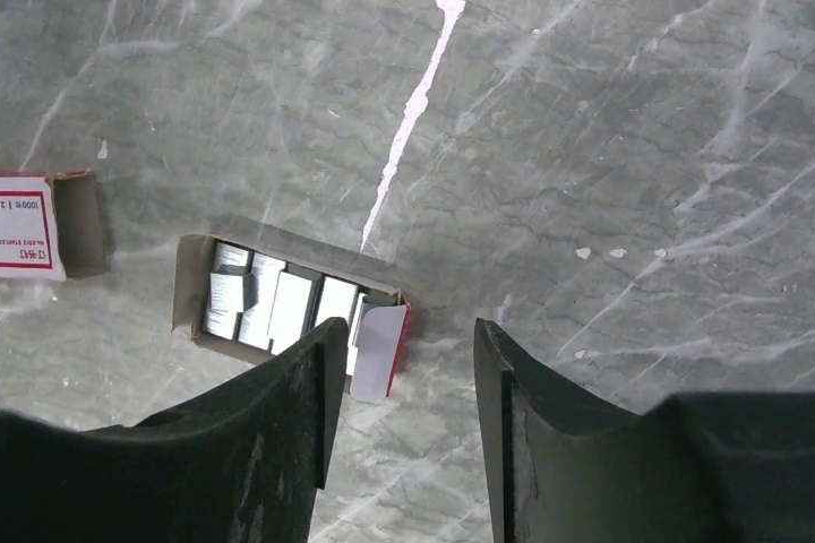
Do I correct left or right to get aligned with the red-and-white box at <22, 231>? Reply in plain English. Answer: To center on the red-and-white box at <22, 231>, the arm must translate left.
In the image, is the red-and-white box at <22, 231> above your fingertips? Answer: Yes.
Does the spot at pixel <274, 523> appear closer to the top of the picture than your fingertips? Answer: No.
